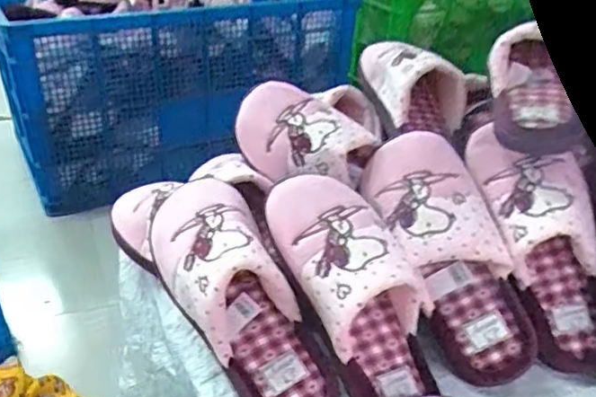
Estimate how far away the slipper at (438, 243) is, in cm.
52.3
